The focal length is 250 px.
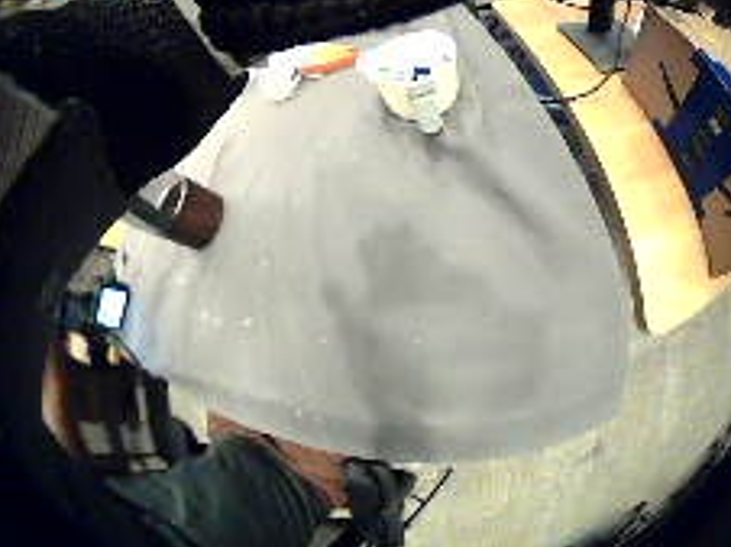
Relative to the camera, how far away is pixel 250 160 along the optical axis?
0.413m

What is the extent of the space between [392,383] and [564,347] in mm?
181

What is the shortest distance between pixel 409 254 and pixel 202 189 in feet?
1.231

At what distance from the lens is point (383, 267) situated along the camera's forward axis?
0.959ft

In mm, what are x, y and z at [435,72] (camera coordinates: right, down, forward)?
(91, -242, 237)

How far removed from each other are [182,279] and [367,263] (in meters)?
0.376

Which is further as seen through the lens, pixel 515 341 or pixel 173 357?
pixel 173 357

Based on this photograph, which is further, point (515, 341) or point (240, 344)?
point (240, 344)

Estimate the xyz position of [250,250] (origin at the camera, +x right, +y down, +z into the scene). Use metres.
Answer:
(-0.179, -0.029, 0.369)

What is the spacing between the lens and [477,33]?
0.280 m

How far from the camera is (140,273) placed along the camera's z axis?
19.59 inches

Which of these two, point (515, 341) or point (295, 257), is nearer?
point (515, 341)

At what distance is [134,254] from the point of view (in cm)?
53.2

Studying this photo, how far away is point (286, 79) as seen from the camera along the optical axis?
1.375 feet

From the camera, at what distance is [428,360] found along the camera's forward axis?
26.2 cm

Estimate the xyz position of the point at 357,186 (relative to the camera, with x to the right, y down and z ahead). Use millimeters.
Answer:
(-11, -116, 321)

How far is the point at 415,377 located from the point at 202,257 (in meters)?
0.402

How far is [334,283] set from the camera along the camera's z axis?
31.0cm

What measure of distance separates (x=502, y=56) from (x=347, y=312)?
447mm

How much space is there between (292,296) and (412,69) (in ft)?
1.137

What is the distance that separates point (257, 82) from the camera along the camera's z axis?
46.7 cm
